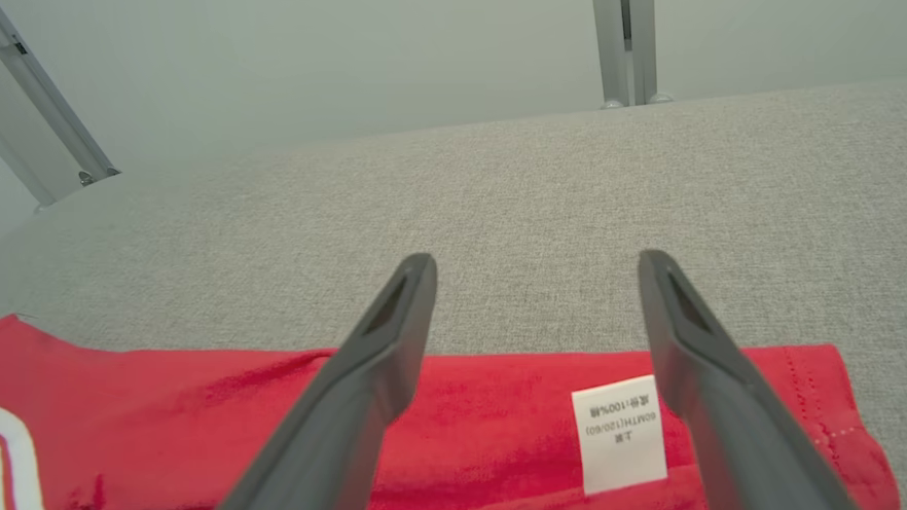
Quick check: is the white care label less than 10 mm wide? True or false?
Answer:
False
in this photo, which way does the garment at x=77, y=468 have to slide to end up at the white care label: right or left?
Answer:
Right
